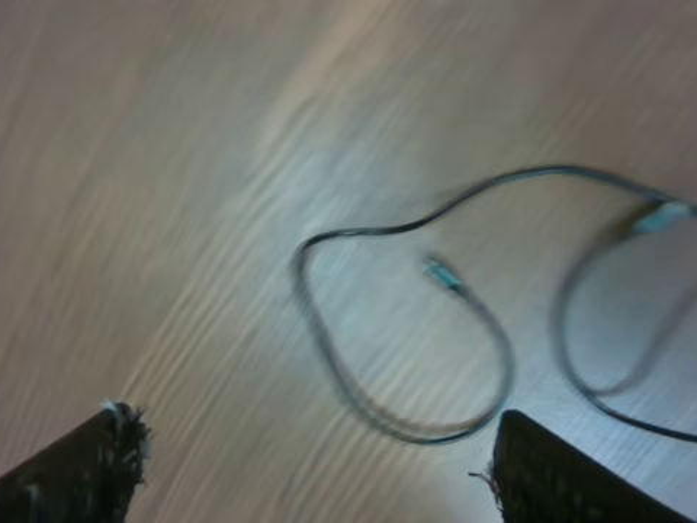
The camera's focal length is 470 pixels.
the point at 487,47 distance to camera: 325mm.
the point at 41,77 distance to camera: 375mm.
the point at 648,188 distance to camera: 324mm.
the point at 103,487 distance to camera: 78mm.
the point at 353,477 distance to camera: 390mm.
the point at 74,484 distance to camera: 69mm.
